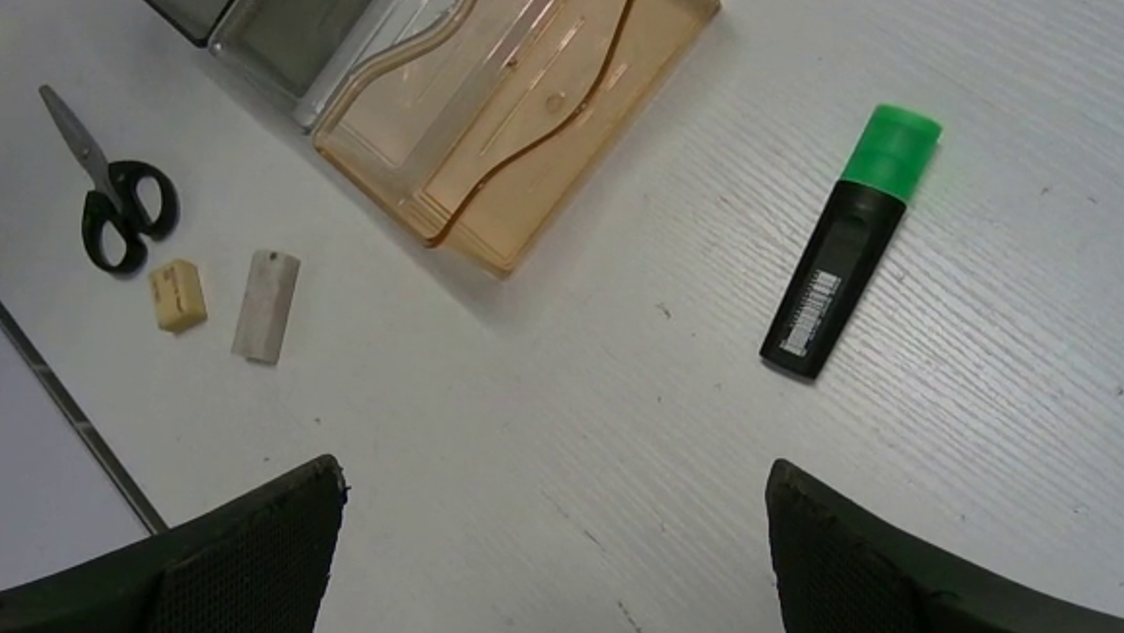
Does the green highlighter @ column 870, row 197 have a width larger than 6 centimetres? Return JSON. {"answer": false}
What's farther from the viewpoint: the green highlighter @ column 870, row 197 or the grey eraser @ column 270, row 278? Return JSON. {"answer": "grey eraser"}
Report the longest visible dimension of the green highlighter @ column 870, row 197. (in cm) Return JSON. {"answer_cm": 10.4}
